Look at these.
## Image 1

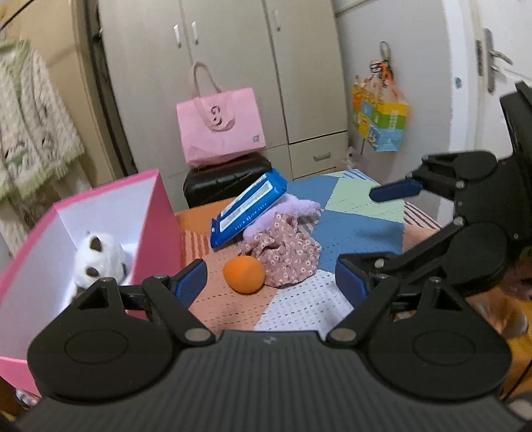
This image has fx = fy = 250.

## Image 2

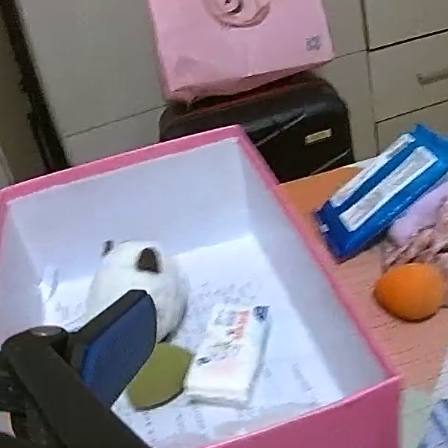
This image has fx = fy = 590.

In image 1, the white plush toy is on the left.
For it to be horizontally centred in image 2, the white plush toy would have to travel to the right.
